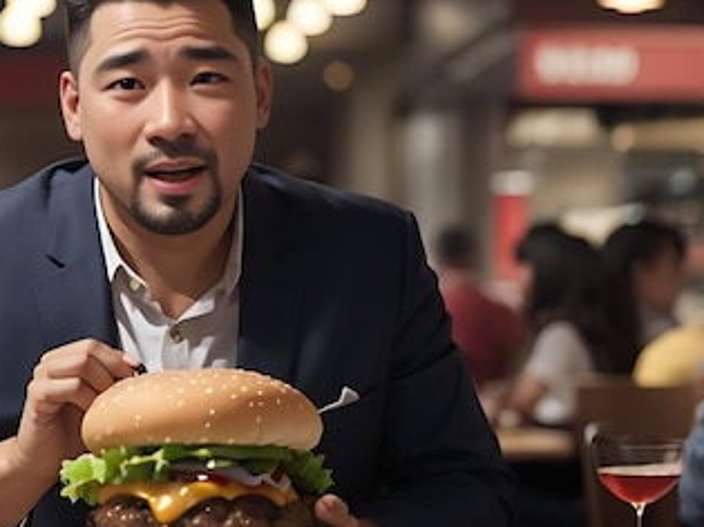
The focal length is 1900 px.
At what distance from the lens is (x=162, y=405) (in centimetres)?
199

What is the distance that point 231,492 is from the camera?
200cm

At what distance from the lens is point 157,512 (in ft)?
6.45

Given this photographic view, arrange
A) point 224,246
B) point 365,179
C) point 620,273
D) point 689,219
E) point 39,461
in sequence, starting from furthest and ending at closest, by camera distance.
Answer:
point 365,179, point 689,219, point 620,273, point 224,246, point 39,461

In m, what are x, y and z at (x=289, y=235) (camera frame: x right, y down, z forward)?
(-0.09, -0.04, 2.72)

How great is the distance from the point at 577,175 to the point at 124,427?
12.3 metres

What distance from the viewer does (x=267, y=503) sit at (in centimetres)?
202

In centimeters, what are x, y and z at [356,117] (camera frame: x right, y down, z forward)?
(4, -133, 1730)

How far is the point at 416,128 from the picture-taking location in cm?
1602

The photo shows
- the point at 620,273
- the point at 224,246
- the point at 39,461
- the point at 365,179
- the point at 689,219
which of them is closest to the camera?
the point at 39,461

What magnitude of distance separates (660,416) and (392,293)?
2819 millimetres

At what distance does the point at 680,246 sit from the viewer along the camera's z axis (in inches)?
286

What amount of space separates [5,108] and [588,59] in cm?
551

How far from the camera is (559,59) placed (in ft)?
39.4

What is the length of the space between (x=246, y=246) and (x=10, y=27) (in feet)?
23.5

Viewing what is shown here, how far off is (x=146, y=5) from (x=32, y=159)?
13.5 meters

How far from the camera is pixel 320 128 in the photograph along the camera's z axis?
17462mm

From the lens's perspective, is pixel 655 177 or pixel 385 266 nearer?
pixel 385 266

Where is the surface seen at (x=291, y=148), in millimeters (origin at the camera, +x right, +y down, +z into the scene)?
(-549, -1046, 17252)

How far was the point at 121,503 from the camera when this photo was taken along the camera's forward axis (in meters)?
2.03

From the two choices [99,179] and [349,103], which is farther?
[349,103]

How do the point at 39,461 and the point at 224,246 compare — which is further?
the point at 224,246

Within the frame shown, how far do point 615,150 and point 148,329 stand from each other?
11.7 metres
